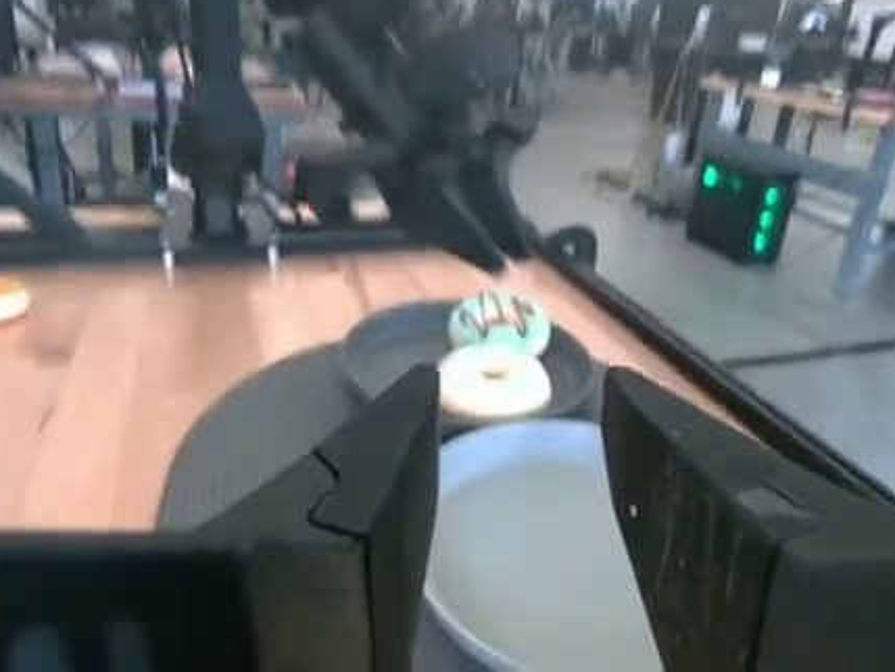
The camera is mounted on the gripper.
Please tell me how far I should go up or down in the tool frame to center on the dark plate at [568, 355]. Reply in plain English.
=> The gripper's vertical error to the dark plate at [568, 355], expressed in its own frame, is 18.4 centimeters down.
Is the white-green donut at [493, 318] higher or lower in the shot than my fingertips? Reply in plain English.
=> The white-green donut at [493, 318] is higher in the shot.
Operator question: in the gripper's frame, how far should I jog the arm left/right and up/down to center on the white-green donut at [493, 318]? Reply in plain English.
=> To line the gripper up with the white-green donut at [493, 318] in its own frame, it should move 1.7 centimeters right and 15.8 centimeters down.
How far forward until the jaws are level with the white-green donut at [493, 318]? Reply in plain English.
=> 41.8 centimeters or so.
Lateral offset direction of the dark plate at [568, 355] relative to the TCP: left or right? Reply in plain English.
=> From what I can see, right.
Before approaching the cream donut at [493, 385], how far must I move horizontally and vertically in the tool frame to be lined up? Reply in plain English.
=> To center the cream donut at [493, 385] on the tool axis, the gripper moves 1.3 centimeters right and 16.5 centimeters down.
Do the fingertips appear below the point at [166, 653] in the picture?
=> No.
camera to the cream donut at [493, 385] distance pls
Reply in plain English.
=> The cream donut at [493, 385] sits about 46.4 centimeters away.
